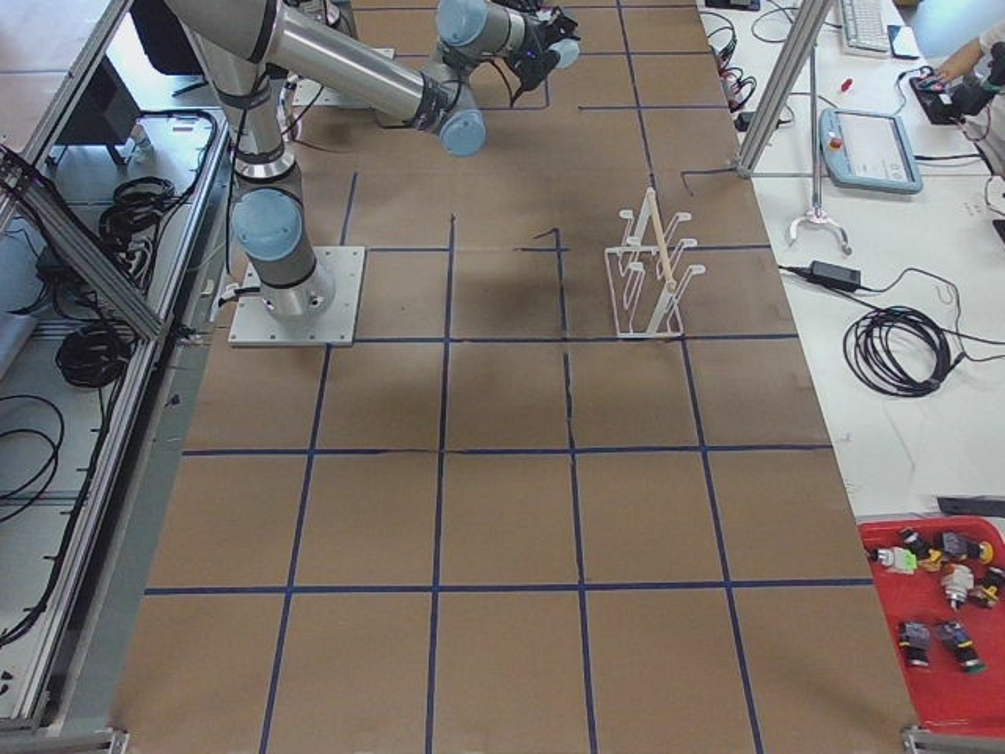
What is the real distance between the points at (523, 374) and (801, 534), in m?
0.560
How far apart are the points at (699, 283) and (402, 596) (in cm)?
85.9
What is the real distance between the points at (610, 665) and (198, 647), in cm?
64.0
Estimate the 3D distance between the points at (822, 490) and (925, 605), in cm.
24.9
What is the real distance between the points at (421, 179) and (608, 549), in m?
0.951
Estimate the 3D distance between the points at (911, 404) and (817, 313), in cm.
26.2
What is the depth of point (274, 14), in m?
0.737
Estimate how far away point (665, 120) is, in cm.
151.2
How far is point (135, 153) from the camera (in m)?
2.419
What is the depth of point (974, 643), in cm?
93.7
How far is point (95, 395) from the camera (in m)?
1.859
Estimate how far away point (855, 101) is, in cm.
165.4
